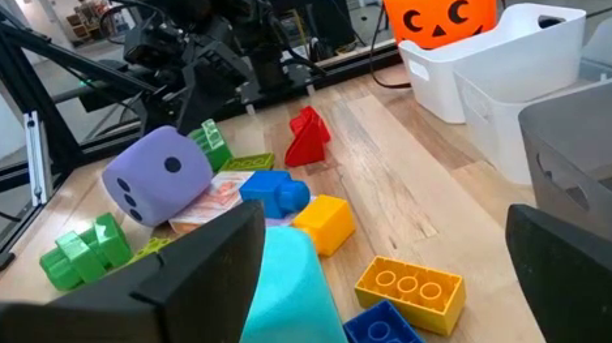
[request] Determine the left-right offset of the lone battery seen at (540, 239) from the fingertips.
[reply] Not in view
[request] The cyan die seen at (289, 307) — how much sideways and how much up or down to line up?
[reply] Left 3.9 cm, down 8.6 cm
